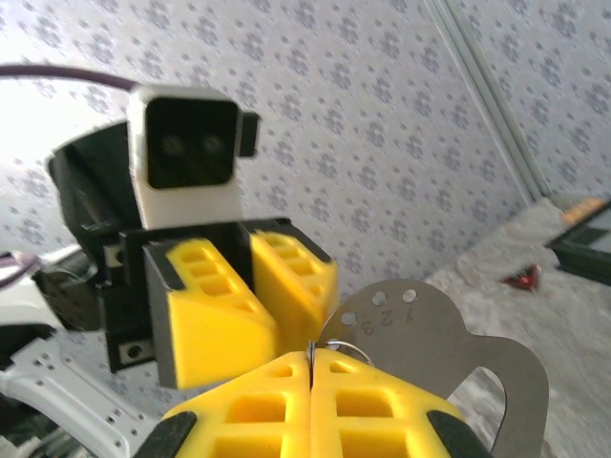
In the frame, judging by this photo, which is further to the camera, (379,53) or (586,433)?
(379,53)

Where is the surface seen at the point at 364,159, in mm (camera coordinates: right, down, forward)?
(115, -140, 748)

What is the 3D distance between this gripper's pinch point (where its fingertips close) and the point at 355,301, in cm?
2.4

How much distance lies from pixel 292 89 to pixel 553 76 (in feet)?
1.476

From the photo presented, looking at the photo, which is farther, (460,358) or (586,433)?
(586,433)

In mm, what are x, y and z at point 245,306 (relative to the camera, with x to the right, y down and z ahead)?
(-20, 25, 121)

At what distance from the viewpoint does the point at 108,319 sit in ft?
0.524

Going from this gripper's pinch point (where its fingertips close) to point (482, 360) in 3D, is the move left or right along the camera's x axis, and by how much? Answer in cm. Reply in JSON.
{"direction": "right", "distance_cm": 5.1}

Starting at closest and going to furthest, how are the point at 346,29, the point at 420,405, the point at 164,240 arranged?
the point at 420,405 < the point at 164,240 < the point at 346,29

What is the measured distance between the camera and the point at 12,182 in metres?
0.656

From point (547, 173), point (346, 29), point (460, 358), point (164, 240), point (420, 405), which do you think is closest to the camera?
point (420, 405)

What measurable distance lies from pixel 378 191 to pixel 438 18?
358 millimetres

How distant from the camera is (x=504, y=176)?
2.619ft

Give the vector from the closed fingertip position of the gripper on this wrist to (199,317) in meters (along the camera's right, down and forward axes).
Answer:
(-0.035, -0.008, 0.024)

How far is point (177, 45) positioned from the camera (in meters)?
0.670

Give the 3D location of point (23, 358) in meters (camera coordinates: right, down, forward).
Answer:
(-0.313, 0.142, 0.408)

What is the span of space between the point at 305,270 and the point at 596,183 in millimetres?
741

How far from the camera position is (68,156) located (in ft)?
0.692

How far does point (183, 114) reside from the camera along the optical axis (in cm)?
15.3

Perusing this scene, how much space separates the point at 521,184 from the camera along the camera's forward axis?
0.801 m

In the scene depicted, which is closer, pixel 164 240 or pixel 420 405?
pixel 420 405

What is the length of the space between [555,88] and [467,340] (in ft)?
2.286

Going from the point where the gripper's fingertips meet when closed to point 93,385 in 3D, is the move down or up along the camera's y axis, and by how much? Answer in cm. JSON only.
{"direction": "down", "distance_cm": 14.6}

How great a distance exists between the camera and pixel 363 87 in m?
0.730

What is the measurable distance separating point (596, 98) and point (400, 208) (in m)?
0.361

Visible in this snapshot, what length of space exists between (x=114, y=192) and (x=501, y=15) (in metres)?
0.708

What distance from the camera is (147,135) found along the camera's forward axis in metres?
0.150
